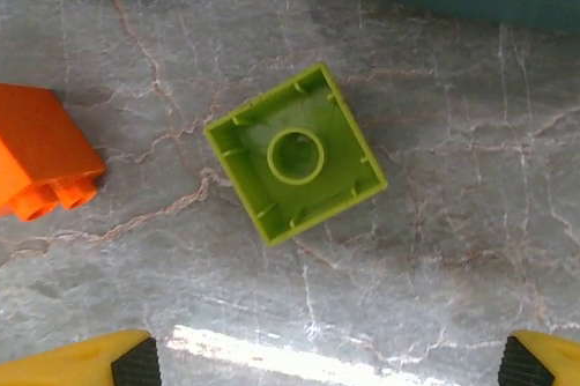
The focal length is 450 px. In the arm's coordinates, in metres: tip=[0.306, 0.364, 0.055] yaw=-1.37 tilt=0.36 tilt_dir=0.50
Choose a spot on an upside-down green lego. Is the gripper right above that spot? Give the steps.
Upside-down green lego: pixel (295, 151)
Where the gripper would land: (342, 289)
Gap right in the picture ≈ -0.010 m
Gap up in the picture ≈ 0.040 m
Picture right, in the arm's axes = (cos(yaw), sin(yaw)) = (cos(-1.37), sin(-1.37)) = (0.199, -0.980)
Picture up, in the arm's axes = (-sin(yaw), cos(yaw)) = (0.980, 0.199)
Move = gap right × picture right + gap up × picture up = -0.010 × (0.199, -0.980) + 0.040 × (0.980, 0.199) = (0.037, 0.018) m
Goal = tip + move = (0.306, 0.364) + (0.037, 0.018) = (0.343, 0.382) m
Distance to move = √(0.037² + 0.018²) = 0.041 m
Lined up (within 0.02 m)? 0.041 ≥ 0.02, so no
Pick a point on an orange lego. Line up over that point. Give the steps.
Orange lego: pixel (16, 150)
Where the gripper would land: (342, 289)
Gap right in the picture ≈ -0.071 m
Gap up in the picture ≈ 0.040 m
Picture right, in the arm's axes = (cos(yaw), sin(yaw)) = (cos(-1.37), sin(-1.37)) = (0.199, -0.980)
Picture up, in the arm's axes = (-sin(yaw), cos(yaw)) = (0.980, 0.199)
Move = gap right × picture right + gap up × picture up = -0.071 × (0.199, -0.980) + 0.040 × (0.980, 0.199) = (0.025, 0.078) m
Goal = tip + move = (0.306, 0.364) + (0.025, 0.078) = (0.331, 0.442) m
Distance to move = √(0.025² + 0.078²) = 0.082 m
Lined up before the move (within 0.02 m)? 0.082 ≥ 0.02, so no
